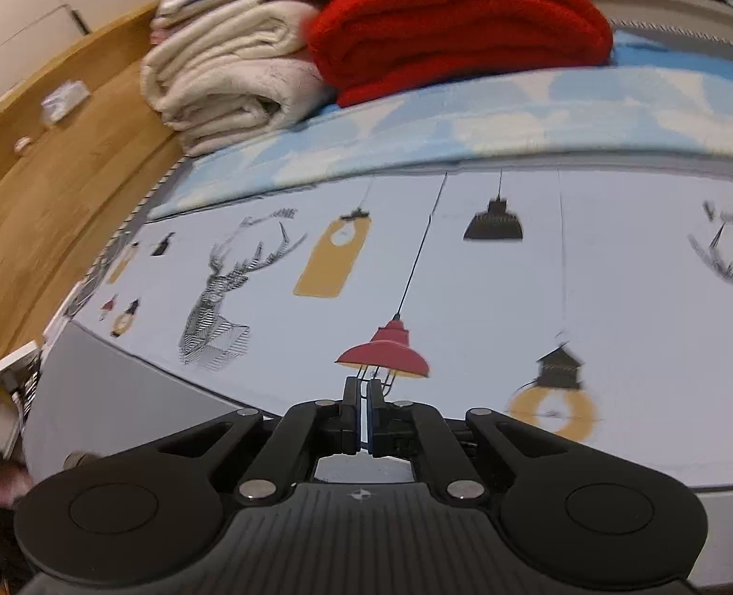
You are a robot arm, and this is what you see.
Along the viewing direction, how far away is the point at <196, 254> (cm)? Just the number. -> 52.9
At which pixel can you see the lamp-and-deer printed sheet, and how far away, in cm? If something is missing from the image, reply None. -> <508, 280>, 27.5cm
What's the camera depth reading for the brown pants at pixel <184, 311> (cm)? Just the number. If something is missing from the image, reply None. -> None
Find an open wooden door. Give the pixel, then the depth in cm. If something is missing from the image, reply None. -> None
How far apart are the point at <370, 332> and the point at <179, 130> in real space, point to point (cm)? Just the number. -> 96.7
